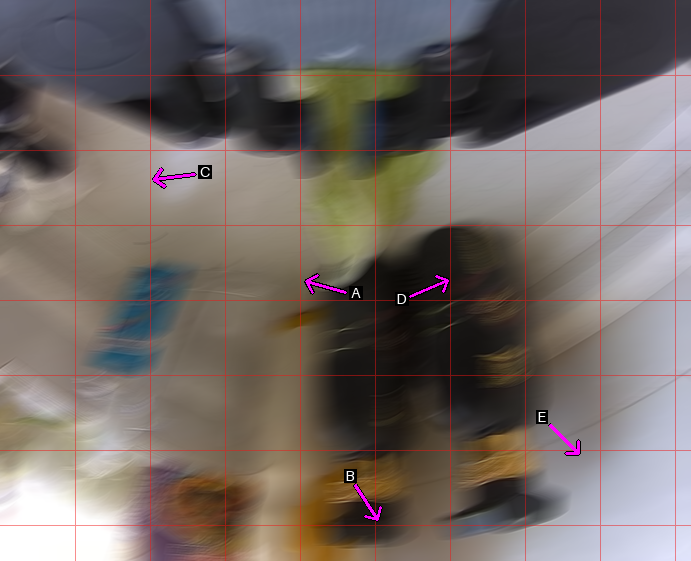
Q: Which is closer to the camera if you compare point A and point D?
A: point D
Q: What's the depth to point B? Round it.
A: 12 cm
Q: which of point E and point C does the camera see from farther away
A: point C
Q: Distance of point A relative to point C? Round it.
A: 11 cm
